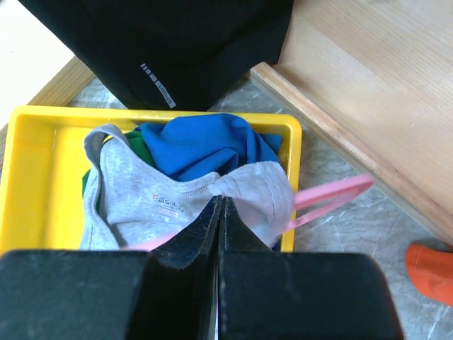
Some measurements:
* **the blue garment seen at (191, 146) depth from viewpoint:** 27 cm
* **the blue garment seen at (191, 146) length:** 14 cm
